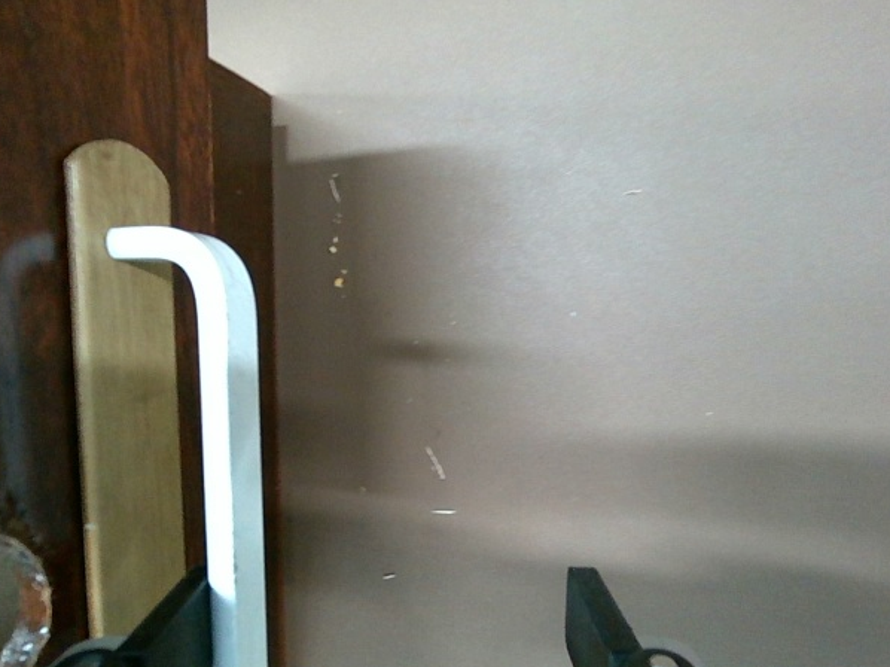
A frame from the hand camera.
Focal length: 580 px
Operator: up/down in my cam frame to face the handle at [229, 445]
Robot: Up
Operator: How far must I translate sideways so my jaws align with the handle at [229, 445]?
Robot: Left 3.7 centimeters
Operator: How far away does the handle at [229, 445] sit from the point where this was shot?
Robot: 13.2 centimeters
